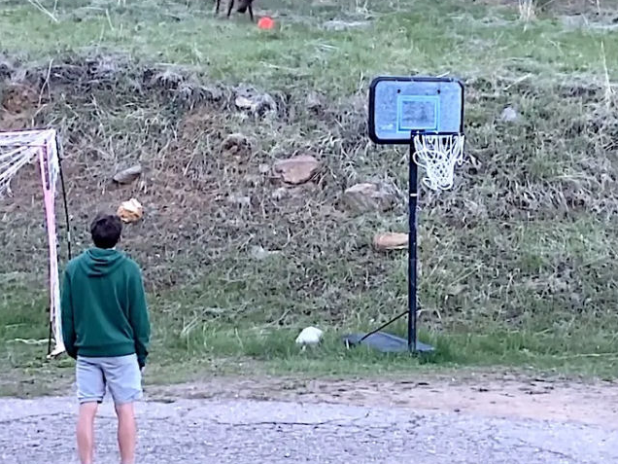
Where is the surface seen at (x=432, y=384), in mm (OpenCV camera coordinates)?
(849, 1045, 9283)

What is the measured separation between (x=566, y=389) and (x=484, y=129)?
4714 mm

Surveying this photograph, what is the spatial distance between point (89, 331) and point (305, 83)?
8421mm

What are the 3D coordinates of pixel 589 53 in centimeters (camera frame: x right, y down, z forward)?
(325, -206, 1563)

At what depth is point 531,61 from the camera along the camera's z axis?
15.1 m

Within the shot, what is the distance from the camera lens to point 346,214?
12.7 meters

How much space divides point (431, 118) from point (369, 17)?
8.44 m

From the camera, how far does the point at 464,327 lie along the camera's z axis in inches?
443

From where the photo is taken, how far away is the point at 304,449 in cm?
718

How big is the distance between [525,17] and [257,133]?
18.8ft

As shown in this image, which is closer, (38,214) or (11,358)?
(11,358)

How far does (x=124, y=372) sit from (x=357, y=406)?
237 centimetres

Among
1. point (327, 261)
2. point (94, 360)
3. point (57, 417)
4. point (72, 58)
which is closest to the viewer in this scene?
point (94, 360)

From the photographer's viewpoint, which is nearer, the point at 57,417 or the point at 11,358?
the point at 57,417

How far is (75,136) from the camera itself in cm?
1406

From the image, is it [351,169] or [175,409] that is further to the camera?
[351,169]

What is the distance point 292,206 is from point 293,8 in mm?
6697

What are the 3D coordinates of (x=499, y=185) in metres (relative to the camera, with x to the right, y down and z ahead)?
(1.82, -0.45, 12.89)

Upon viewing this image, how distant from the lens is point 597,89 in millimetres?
14063

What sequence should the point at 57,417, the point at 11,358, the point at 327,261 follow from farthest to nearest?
the point at 327,261 → the point at 11,358 → the point at 57,417

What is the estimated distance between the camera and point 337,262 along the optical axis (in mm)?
12127

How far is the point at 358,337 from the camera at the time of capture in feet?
35.2

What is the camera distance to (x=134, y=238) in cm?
1270
